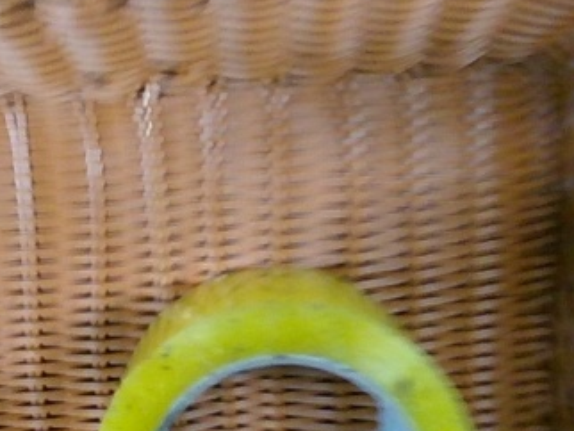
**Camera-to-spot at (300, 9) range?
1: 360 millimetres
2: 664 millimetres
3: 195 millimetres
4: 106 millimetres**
3

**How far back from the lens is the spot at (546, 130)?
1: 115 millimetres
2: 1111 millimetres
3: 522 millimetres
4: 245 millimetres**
4

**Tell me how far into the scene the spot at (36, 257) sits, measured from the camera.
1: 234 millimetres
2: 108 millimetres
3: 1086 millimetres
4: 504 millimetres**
1

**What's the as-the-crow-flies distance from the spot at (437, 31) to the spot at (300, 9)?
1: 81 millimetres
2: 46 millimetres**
2

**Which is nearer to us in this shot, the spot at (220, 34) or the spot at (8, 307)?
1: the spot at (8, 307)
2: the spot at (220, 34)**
2

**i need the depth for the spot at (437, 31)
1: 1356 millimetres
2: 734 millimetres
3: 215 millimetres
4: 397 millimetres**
3

